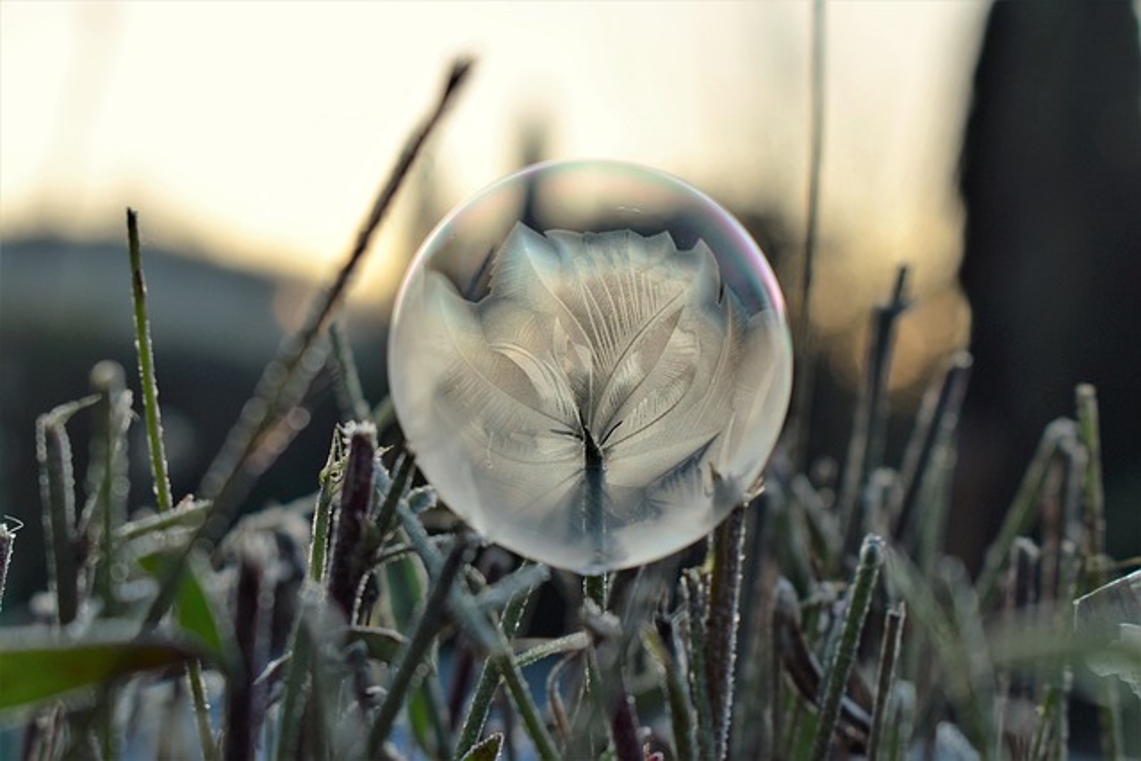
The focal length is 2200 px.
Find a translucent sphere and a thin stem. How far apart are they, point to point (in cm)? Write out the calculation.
Translucent sphere: at (589, 362), depth ≈ 21.7 cm
Thin stem: at (293, 371), depth ≈ 17.4 cm
Difference in the image plane ≈ 2.4 cm
Depth difference = 21.7 − 17.4 = 4.3 cm
Total distance = √(difference in the image plane² + depth difference²) = √(2.4² + 4.3²) = 4.9 cm
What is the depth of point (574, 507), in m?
0.21
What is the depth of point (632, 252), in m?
0.23
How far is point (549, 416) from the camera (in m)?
0.21
